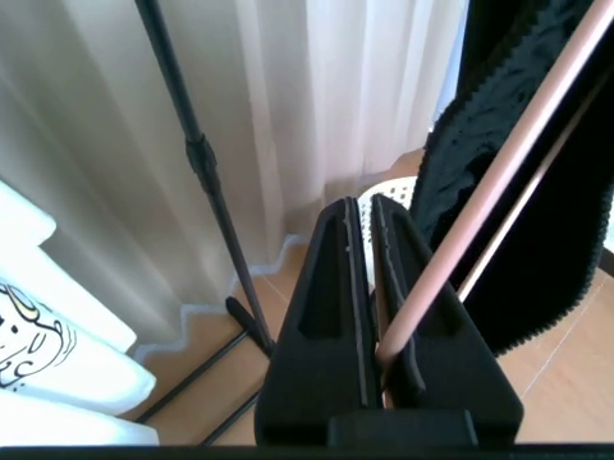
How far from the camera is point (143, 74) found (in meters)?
0.679

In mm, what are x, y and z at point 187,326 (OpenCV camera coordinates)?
(-352, 287, 1270)

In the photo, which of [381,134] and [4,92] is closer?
[4,92]

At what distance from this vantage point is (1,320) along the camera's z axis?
19.27 inches

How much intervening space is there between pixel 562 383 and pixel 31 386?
1.261 metres

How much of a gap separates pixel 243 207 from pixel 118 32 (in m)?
0.549

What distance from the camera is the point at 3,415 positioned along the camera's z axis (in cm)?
43.7

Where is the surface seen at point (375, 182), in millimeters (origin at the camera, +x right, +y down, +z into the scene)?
(262, -183, 1583)

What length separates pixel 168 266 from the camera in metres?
1.060

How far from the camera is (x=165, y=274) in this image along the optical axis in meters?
1.089

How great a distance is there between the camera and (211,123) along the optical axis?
0.849 metres

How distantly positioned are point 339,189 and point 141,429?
922 millimetres

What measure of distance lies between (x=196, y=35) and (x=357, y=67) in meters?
0.478

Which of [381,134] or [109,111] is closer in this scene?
[109,111]

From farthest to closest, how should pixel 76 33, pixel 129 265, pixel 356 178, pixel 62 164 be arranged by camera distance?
pixel 356 178, pixel 129 265, pixel 62 164, pixel 76 33

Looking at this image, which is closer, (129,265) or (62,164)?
(62,164)

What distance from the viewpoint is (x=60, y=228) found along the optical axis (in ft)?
2.293

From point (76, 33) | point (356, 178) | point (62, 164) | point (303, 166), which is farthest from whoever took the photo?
point (356, 178)

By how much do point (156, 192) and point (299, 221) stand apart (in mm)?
605

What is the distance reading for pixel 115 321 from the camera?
0.877 metres

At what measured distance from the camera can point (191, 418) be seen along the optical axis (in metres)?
1.117

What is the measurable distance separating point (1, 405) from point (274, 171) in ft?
2.496

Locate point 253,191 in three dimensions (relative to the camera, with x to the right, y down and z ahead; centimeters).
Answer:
(-13.2, -9.9, 107.5)
